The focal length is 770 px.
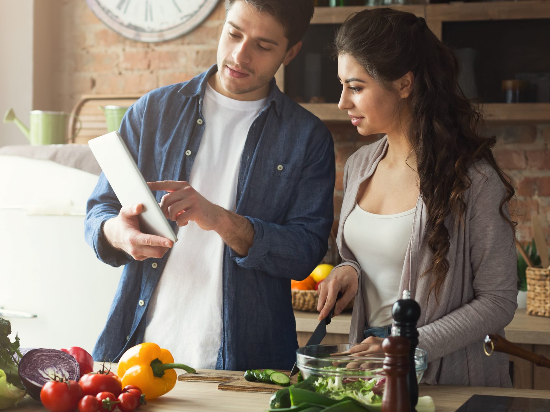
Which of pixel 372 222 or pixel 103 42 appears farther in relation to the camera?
pixel 103 42

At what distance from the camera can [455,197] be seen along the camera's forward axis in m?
1.64

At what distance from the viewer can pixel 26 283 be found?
9.36 feet

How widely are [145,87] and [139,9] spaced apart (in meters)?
0.35

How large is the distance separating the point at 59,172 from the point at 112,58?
93cm

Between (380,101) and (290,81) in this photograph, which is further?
(290,81)

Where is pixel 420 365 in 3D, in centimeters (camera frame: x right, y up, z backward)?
(25, -28, -134)

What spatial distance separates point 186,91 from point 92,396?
91 centimetres

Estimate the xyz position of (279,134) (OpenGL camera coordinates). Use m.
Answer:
(0.01, 0.18, -1.91)

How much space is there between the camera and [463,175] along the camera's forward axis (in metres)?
1.67

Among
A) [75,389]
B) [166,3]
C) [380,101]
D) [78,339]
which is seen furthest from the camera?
[166,3]

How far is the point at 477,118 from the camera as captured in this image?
1.87 m

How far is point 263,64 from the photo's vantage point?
186cm

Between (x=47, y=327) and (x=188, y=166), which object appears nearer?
(x=188, y=166)

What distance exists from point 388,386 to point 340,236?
2.44 feet

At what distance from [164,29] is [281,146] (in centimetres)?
174

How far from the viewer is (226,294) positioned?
6.00ft

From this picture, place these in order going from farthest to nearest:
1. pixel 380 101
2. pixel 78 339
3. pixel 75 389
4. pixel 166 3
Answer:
pixel 166 3 → pixel 78 339 → pixel 380 101 → pixel 75 389

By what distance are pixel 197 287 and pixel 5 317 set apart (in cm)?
129

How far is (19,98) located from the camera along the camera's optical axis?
3.45 metres

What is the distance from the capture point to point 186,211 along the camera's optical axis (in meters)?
1.64

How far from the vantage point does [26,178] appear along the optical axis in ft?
9.25

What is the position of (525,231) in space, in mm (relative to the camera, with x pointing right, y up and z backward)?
(1028, -103, -3144)
